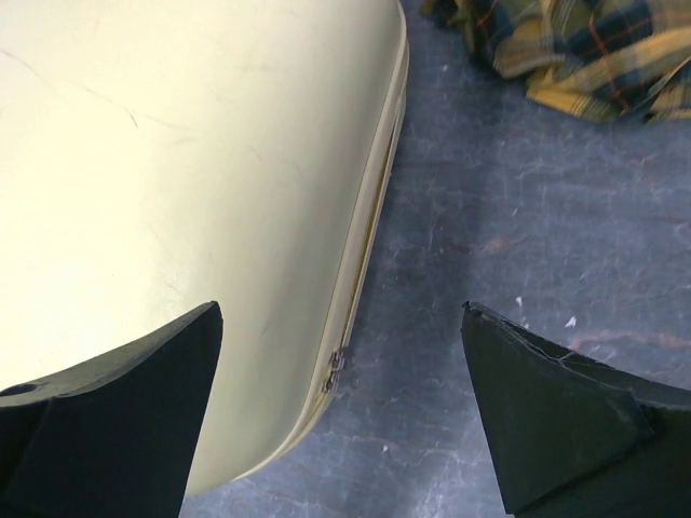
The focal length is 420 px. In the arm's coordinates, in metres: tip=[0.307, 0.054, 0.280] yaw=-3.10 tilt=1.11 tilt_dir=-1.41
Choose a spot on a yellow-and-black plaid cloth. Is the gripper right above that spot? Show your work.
Yellow-and-black plaid cloth: pixel (603, 59)
Spot straight below the gripper: (408, 334)
Offset right in the image ≈ 0.174 m
Offset up in the image ≈ 0.221 m
Image right, in the arm's axes = (cos(yaw), sin(yaw)) = (cos(-3.10), sin(-3.10)) = (-0.999, -0.042)
Image up, in the arm's axes = (-sin(yaw), cos(yaw)) = (0.042, -0.999)
Move = offset right × image right + offset up × image up = 0.174 × (-0.999, -0.042) + 0.221 × (0.042, -0.999) = (-0.165, -0.228) m
Goal = tip + move = (0.307, 0.054) + (-0.165, -0.228) = (0.142, -0.174) m
Length of the move = √((-0.165)² + (-0.228)²) = 0.281 m
Lined up (within 0.02 m)? 0.281 ≥ 0.02, so no
